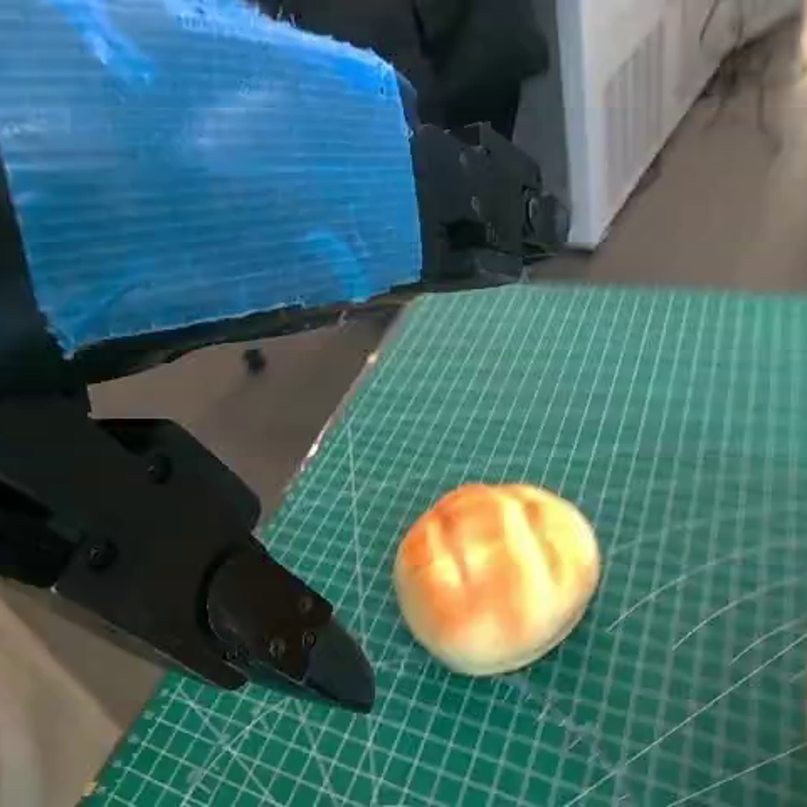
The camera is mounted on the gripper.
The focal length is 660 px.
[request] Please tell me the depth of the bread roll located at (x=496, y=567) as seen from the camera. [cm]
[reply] I'd say 23.4 cm.
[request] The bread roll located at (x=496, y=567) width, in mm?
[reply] I'd say 78 mm.
